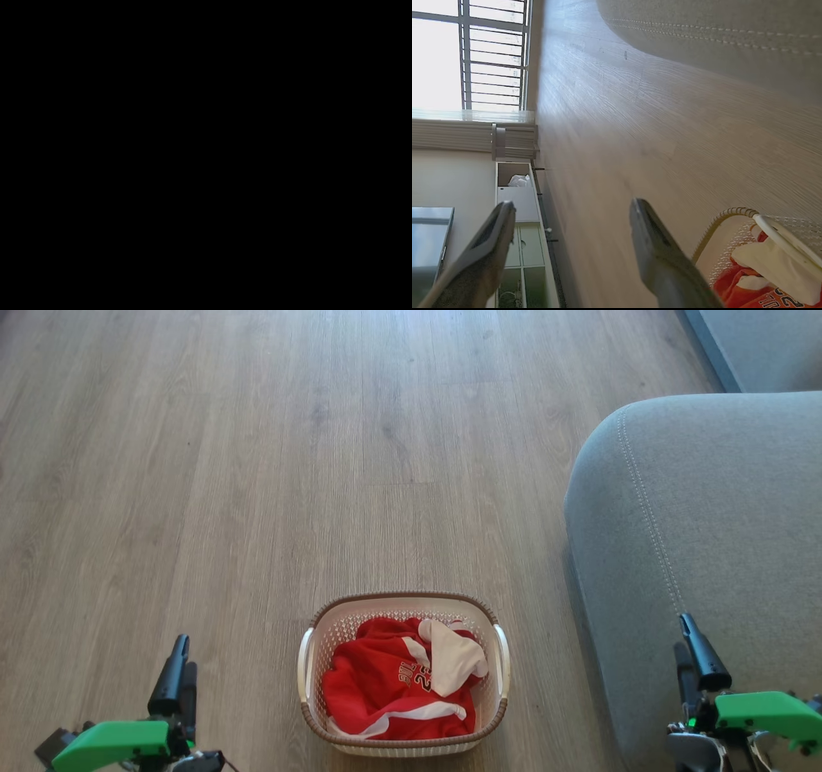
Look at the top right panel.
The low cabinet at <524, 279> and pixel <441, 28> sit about two hundred eighty-four centimetres from each other.
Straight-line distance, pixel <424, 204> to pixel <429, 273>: ninety centimetres.
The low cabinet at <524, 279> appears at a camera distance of one hundred fifty-six centimetres.
